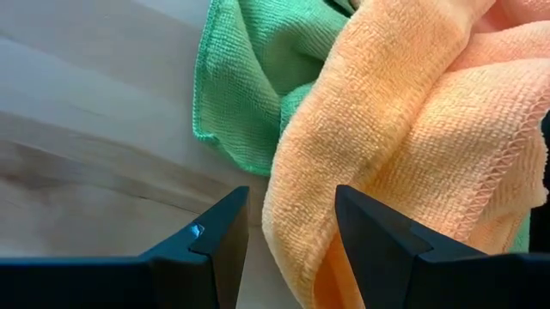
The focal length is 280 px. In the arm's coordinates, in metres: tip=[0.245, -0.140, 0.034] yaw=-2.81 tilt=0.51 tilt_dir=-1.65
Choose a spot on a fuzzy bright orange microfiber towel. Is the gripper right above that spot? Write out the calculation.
Fuzzy bright orange microfiber towel: pixel (418, 134)
Going straight down, the gripper lands at: (294, 199)
Gap right in the image ≈ 0.046 m
Gap up in the image ≈ 0.025 m
Image right, in the arm's axes = (cos(yaw), sin(yaw)) = (cos(-2.81), sin(-2.81)) = (-0.946, -0.326)
Image up, in the arm's axes = (-sin(yaw), cos(yaw)) = (0.326, -0.946)
Move = gap right · image right + gap up · image up = 0.046 · (-0.946, -0.326) + 0.025 · (0.326, -0.946) = (-0.035, -0.039) m
Target = tip + move = (0.245, -0.140) + (-0.035, -0.039) = (0.210, -0.179) m
Length of the move = √((-0.035)² + (-0.039)²) = 0.052 m
Lined up (within 0.02 m)? 0.052 ≥ 0.02, so no
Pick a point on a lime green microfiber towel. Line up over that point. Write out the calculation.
Lime green microfiber towel: pixel (268, 39)
Going straight down, the gripper lands at: (294, 199)
Gap right in the image ≈ -0.006 m
Gap up in the image ≈ 0.083 m
Image right, in the arm's axes = (cos(yaw), sin(yaw)) = (cos(-2.81), sin(-2.81)) = (-0.946, -0.326)
Image up, in the arm's axes = (-sin(yaw), cos(yaw)) = (0.326, -0.946)
Move = gap right · image right + gap up · image up = -0.006 · (-0.946, -0.326) + 0.083 · (0.326, -0.946) = (0.033, -0.077) m
Target = tip + move = (0.245, -0.140) + (0.033, -0.077) = (0.278, -0.217) m
Length of the move = √(0.033² + (-0.077)²) = 0.084 m
Lined up already (within 0.02 m)? 0.084 ≥ 0.02, so no
